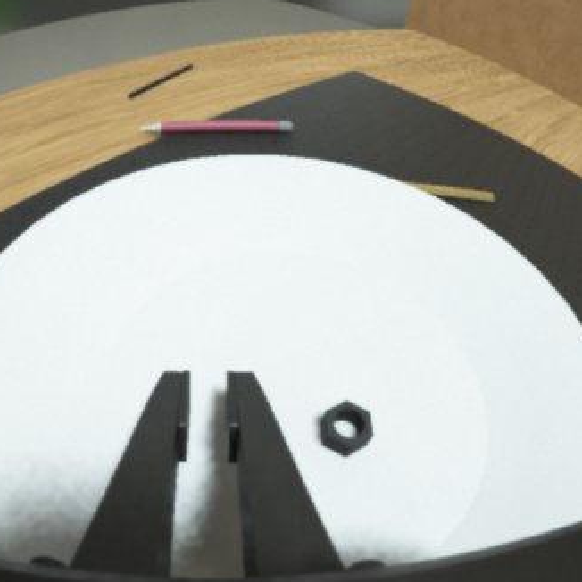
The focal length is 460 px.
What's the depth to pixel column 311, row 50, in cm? 41.9 centimetres
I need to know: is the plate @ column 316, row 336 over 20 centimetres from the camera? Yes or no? no
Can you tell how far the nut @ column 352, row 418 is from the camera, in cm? 12.3 centimetres
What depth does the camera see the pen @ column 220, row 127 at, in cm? 24.4 centimetres
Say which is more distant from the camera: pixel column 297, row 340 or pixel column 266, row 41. pixel column 266, row 41
